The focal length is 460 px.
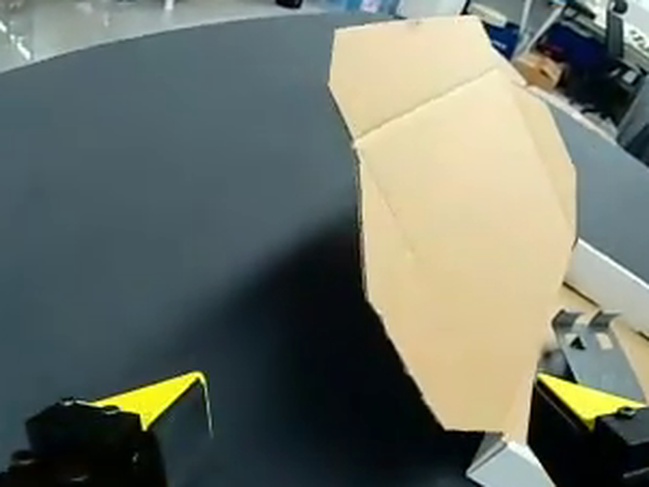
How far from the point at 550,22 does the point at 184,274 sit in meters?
4.377

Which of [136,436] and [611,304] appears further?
[611,304]

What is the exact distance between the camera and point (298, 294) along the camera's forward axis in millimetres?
256

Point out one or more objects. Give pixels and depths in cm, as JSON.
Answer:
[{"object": "lid", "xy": [468, 235], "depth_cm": 18.6}]

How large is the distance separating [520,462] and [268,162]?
263 millimetres

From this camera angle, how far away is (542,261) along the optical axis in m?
0.237

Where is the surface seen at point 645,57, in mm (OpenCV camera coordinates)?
(2888, -1685, 3125)

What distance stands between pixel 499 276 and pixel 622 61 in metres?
3.944

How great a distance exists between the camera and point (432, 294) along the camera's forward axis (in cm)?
15.7

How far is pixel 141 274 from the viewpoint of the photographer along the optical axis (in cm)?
23.7

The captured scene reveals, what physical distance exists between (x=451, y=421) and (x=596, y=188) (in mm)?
446

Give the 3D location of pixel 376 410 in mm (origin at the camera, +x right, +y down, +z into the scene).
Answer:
(24, 82, 213)

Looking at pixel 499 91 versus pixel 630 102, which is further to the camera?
pixel 630 102

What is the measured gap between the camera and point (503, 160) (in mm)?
230

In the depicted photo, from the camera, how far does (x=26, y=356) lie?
0.182 meters

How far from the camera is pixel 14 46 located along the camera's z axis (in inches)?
75.10

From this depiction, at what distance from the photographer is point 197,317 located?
227mm

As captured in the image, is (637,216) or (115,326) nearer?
(115,326)
